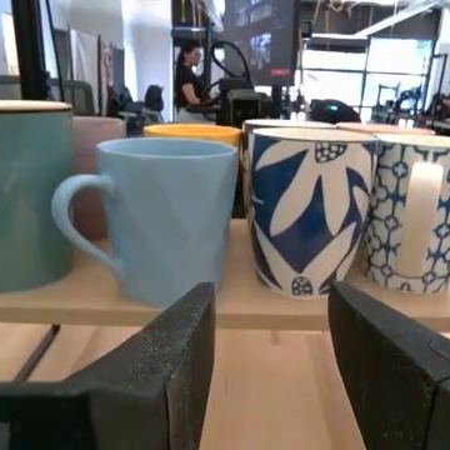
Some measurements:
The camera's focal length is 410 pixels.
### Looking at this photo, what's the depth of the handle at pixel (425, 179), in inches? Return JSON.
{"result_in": 9.8}

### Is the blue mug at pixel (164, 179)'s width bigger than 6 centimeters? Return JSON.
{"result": true}

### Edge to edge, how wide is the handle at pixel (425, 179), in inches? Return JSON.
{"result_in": 0.8}

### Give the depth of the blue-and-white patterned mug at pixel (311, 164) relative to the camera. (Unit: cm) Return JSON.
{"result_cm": 23.9}

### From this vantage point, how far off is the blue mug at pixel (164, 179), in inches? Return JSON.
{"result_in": 9.0}

